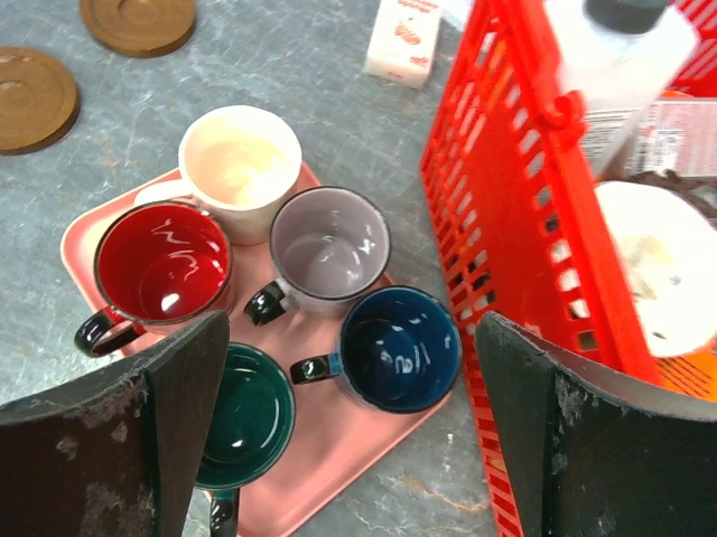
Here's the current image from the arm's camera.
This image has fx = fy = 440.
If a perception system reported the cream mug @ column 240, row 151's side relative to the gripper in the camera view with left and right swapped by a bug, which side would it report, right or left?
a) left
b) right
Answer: b
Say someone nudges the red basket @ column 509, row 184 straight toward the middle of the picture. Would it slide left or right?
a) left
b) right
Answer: a
